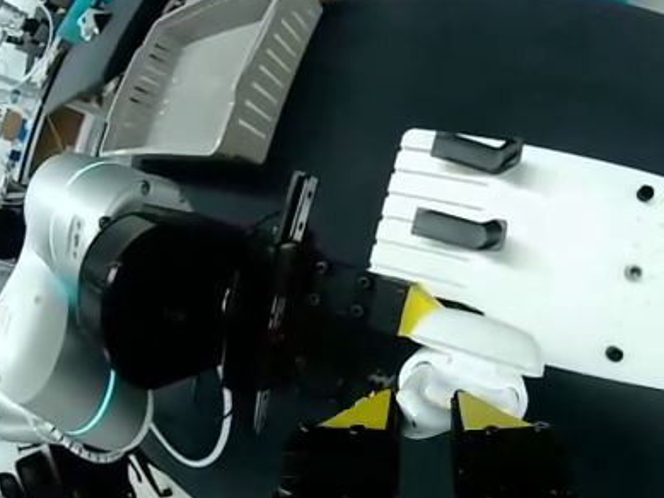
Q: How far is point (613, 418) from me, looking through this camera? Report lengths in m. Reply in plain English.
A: The z-distance from the camera to point (613, 418) is 0.184 m.
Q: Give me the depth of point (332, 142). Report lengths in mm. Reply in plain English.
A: Seen from the camera, point (332, 142) lies at a depth of 338 mm.
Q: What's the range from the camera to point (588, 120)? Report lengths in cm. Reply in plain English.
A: Relative to the camera, point (588, 120) sits at a depth of 21.9 cm.
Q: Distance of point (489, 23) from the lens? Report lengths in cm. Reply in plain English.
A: In this image, the depth of point (489, 23) is roughly 27.1 cm.
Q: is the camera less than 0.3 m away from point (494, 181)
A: yes
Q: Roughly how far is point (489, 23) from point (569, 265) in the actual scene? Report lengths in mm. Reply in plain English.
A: distance from point (489, 23) to point (569, 265) is roughly 241 mm
